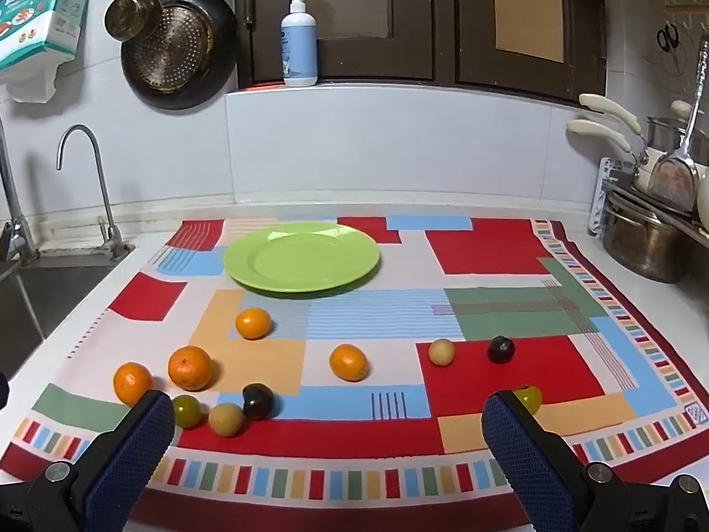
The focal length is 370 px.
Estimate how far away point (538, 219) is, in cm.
62.8
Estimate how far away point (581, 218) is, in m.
0.625
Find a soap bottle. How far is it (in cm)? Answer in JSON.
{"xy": [297, 25], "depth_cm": 50.8}
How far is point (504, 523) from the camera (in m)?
0.193
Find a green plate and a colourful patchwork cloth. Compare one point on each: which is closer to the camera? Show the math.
Green plate: pixel (287, 255), depth ≈ 54.5 cm
Colourful patchwork cloth: pixel (385, 458), depth ≈ 25.4 cm
Comparison: 25.4 < 54.5
Closer to the camera: colourful patchwork cloth
